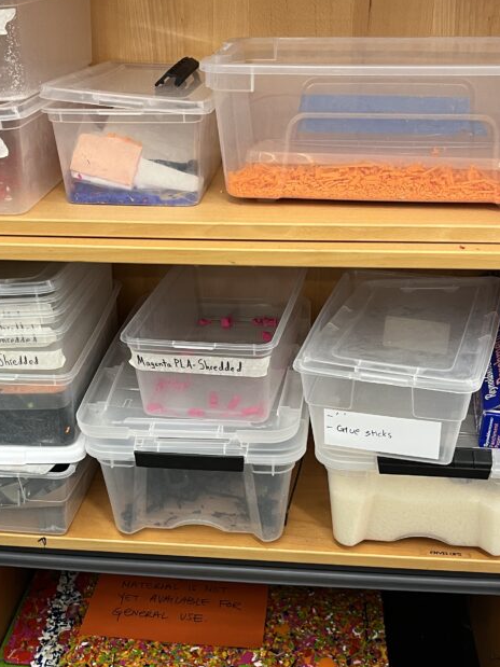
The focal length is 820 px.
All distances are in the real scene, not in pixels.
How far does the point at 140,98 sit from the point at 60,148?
0.37 feet

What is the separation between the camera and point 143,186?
97 cm

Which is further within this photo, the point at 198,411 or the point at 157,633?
the point at 157,633

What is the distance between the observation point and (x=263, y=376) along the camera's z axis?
104 cm

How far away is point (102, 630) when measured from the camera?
1.32 m

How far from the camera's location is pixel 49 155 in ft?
3.39

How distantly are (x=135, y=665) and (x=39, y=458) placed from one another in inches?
16.6

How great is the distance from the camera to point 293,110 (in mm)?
951

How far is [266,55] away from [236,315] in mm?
378

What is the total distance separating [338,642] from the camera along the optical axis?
1.32 m

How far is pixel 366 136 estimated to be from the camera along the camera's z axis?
0.95m

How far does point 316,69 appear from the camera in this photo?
0.92 meters

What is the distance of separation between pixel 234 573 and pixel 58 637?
42 cm

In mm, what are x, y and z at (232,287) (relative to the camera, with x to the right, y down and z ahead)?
(-29, -73, 1302)

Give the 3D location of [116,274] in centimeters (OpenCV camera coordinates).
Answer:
(-22, -10, 136)

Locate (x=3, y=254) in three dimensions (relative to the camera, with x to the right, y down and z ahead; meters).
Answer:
(-0.28, -0.09, 0.92)

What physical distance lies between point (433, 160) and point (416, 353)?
24cm

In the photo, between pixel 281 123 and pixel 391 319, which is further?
pixel 391 319

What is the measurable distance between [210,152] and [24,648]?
0.85m

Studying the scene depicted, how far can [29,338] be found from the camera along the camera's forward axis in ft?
3.35
